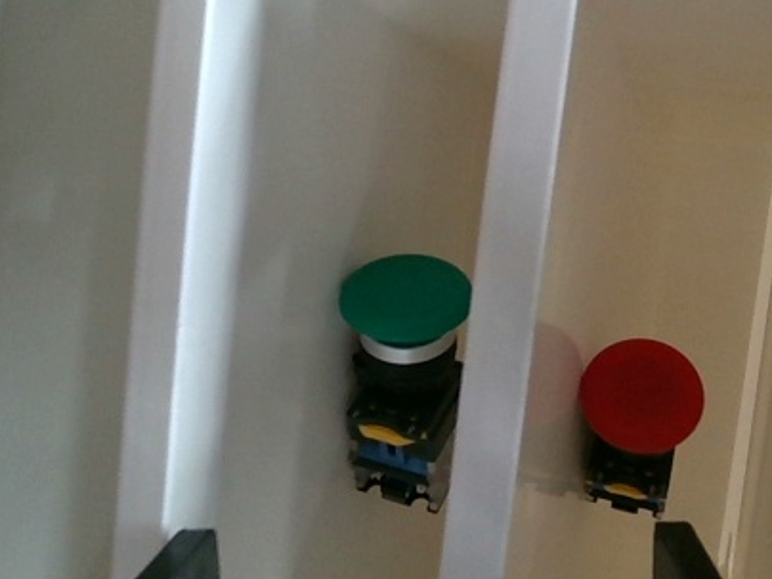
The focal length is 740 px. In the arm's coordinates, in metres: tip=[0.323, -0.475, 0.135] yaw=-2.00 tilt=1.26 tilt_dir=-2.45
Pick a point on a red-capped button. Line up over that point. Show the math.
Red-capped button: at (641, 388)
Spot straight below the gripper: (248, 487)
Offset right in the picture: about 0.085 m
Offset up in the picture: about -0.014 m, ignoring height (the point only appears above the landing spot because of the viewpoint)
Picture right, in the arm's axes = (cos(yaw), sin(yaw)) = (cos(-2.00), sin(-2.00)) = (-0.416, -0.909)
Picture up, in the arm's axes = (-sin(yaw), cos(yaw)) = (0.909, -0.416)
Move = offset right * picture right + offset up * picture up = 0.085 * (-0.416, -0.909) + (-0.014) * (0.909, -0.416) = (-0.048, -0.071) m
New position = tip + move = (0.323, -0.475) + (-0.048, -0.071) = (0.275, -0.546) m
Length of the move = sqrt((-0.048)^2 + (-0.071)^2) = 0.086 m
Lined up already (within 0.02 m)? 0.086 >= 0.02, so no
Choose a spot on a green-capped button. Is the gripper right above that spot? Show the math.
Green-capped button: at (402, 300)
Spot straight below the gripper: (248, 487)
Offset right in the picture: about 0.055 m
Offset up in the picture: about 0.023 m
Picture right, in the arm's axes = (cos(yaw), sin(yaw)) = (cos(-2.00), sin(-2.00)) = (-0.416, -0.909)
Picture up, in the arm's axes = (-sin(yaw), cos(yaw)) = (0.909, -0.416)
Move = offset right * picture right + offset up * picture up = 0.055 * (-0.416, -0.909) + 0.023 * (0.909, -0.416) = (-0.002, -0.060) m
New position = tip + move = (0.323, -0.475) + (-0.002, -0.060) = (0.321, -0.535) m
Length of the move = sqrt((-0.002)^2 + (-0.060)^2) = 0.060 m
Lined up (within 0.02 m)? 0.060 >= 0.02, so no
